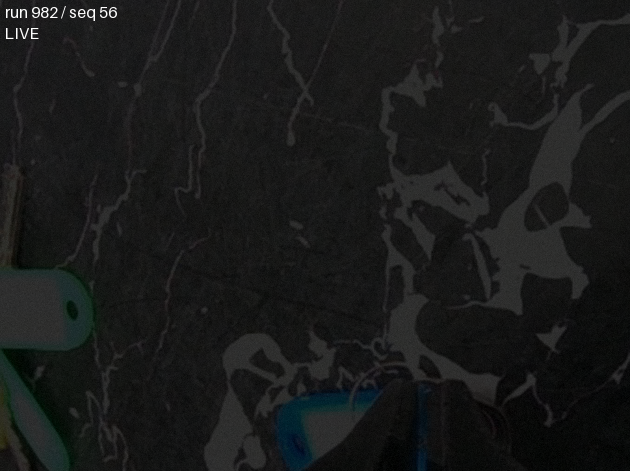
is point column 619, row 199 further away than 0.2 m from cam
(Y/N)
N
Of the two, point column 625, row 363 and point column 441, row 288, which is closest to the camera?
The nearer to the camera, of point column 625, row 363 and point column 441, row 288, is point column 625, row 363.
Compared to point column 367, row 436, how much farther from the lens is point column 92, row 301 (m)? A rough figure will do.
Relative to the camera, point column 92, row 301 is deeper than point column 367, row 436 by 0.12 m.
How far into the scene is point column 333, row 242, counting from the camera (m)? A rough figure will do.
In camera coordinates, point column 333, row 242 has a depth of 0.17 m.
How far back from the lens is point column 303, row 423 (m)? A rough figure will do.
Measured from the camera, point column 303, row 423 is 0.18 m away.
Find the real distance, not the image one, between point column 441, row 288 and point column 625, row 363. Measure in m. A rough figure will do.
The distance of point column 441, row 288 from point column 625, row 363 is about 0.04 m.
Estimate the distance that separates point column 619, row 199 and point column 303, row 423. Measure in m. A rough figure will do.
The actual distance between point column 619, row 199 and point column 303, row 423 is close to 0.09 m.
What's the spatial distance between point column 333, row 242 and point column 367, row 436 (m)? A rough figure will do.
The Euclidean distance from point column 333, row 242 to point column 367, row 436 measures 0.06 m.
